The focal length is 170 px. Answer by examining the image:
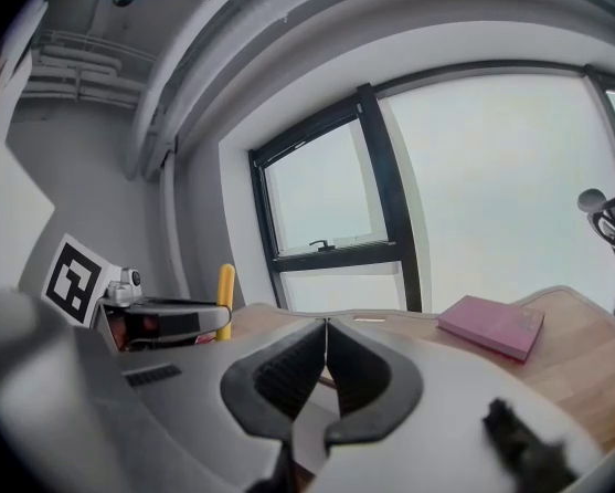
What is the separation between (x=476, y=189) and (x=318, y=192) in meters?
0.87

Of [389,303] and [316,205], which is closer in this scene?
[389,303]

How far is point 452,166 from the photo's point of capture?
0.58 m

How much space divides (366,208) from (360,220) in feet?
0.24

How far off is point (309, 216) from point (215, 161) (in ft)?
2.48

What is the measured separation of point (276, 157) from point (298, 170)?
7.64 inches

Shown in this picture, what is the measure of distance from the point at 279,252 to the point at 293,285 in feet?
0.86

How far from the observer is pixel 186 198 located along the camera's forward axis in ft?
4.54

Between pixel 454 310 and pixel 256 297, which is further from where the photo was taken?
pixel 256 297

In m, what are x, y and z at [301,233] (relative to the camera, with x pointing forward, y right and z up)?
(1.131, -0.038, 0.086)

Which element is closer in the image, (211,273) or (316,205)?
(316,205)

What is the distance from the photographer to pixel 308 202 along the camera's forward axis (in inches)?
41.54

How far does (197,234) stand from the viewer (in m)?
1.31

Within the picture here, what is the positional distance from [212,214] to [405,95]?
4.675 feet

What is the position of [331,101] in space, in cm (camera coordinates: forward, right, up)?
(76.5, 12.1, 84.4)

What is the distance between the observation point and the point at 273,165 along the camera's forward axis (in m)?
1.16

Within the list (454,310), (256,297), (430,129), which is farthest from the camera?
(256,297)

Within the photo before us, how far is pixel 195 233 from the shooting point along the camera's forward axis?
1.33m

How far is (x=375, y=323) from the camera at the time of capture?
1.564 feet

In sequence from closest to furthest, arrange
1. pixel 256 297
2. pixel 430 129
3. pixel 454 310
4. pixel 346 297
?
pixel 454 310, pixel 430 129, pixel 346 297, pixel 256 297

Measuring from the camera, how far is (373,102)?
2.087ft

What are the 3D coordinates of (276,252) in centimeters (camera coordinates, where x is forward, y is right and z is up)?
(122.6, -22.7, -4.5)

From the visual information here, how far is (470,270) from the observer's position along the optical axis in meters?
0.60
